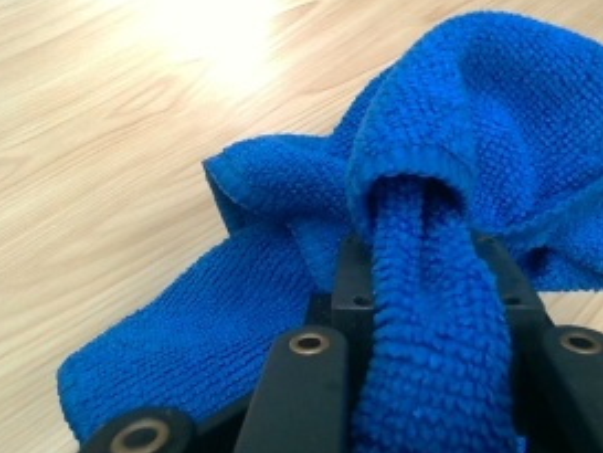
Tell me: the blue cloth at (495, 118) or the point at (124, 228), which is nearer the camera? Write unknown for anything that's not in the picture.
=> the blue cloth at (495, 118)
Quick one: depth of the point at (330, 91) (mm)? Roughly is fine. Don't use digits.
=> two hundred forty millimetres
